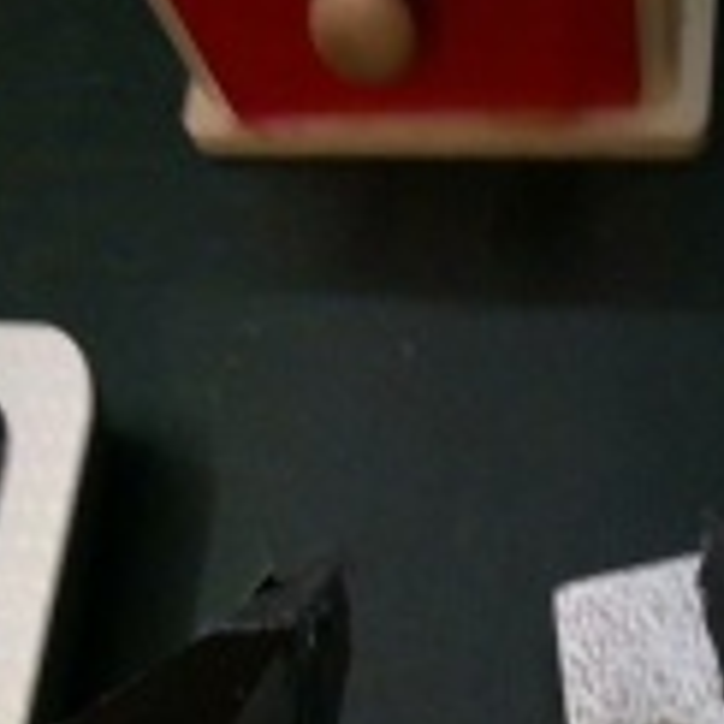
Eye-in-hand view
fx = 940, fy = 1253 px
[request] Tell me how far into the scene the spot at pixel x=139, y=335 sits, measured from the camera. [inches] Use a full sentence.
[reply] Looking through the camera, the spot at pixel x=139, y=335 is about 10.9 in away.
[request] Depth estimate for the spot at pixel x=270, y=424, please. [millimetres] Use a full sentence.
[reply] The spot at pixel x=270, y=424 is at a depth of 252 mm.
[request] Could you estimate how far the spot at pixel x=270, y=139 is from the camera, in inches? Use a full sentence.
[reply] The spot at pixel x=270, y=139 appears at a camera distance of 10.8 in.
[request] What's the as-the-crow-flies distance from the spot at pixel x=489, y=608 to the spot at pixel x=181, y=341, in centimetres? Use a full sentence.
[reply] As the crow flies, the spot at pixel x=489, y=608 to the spot at pixel x=181, y=341 is 11.0 cm.
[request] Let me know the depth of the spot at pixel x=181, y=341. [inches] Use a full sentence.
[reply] Along the camera's viewing axis, the spot at pixel x=181, y=341 is 10.7 in out.
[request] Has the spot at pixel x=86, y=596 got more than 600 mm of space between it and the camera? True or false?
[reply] false
